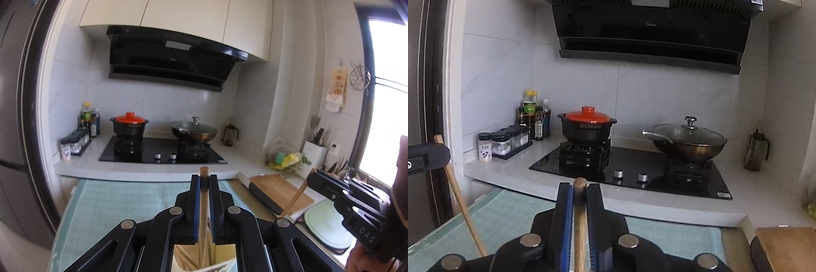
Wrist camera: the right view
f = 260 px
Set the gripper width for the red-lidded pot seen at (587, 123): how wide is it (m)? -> 0.216 m
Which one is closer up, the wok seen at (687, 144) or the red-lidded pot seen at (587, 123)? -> The wok
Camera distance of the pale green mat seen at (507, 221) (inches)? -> 27.2 in
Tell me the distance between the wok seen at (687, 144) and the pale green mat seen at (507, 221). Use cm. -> 63.8 cm
